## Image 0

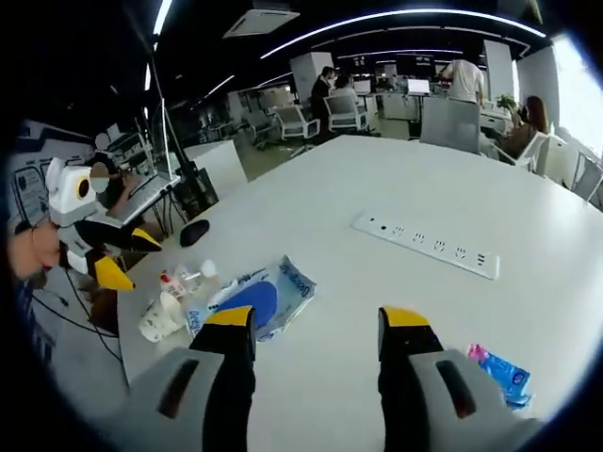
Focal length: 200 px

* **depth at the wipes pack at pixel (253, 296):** 0.279 m
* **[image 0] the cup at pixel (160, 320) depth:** 0.210 m
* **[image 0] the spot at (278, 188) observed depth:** 0.595 m
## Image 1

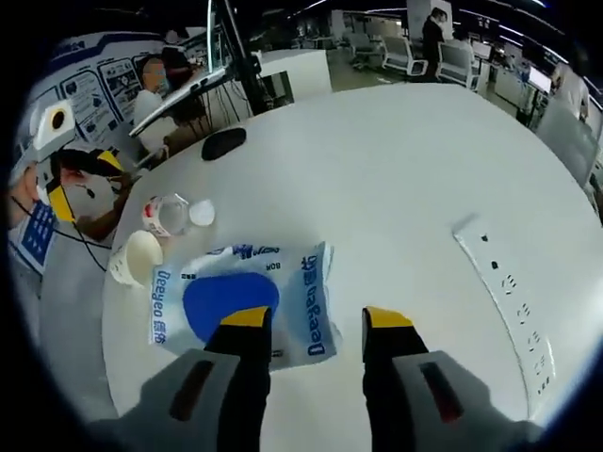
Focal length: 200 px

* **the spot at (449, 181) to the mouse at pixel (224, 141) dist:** 0.381 m
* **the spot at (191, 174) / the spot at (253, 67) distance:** 0.358 m
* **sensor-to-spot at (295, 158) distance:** 0.286 m
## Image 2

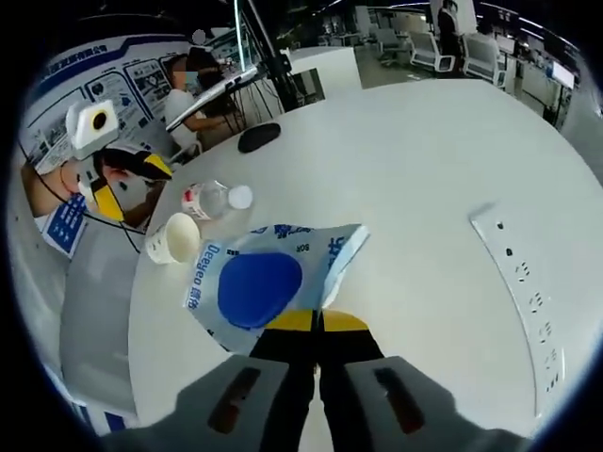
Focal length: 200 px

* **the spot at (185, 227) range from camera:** 0.251 m
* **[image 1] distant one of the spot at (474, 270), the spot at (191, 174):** the spot at (191, 174)
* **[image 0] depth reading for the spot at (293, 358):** 0.202 m
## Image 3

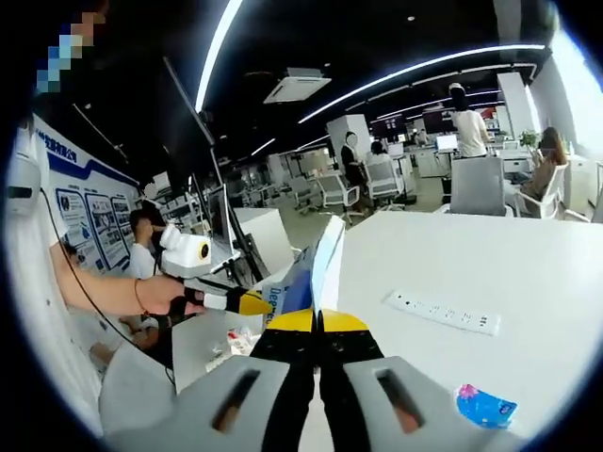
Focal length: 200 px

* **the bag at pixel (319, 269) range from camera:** 0.117 m
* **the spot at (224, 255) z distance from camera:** 0.654 m
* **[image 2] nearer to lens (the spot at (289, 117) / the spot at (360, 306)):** the spot at (360, 306)
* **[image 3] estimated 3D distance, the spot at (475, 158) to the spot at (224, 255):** 1.665 m
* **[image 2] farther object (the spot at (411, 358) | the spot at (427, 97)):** the spot at (427, 97)
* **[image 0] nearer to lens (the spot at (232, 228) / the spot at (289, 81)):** the spot at (232, 228)
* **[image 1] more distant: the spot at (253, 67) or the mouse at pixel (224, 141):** the spot at (253, 67)
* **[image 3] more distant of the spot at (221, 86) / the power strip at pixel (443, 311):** the spot at (221, 86)
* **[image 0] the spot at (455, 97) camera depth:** 1.470 m
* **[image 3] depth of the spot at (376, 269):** 0.594 m
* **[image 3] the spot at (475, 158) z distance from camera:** 1.047 m
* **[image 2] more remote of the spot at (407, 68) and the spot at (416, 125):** the spot at (407, 68)
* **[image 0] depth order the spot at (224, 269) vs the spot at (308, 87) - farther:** the spot at (308, 87)
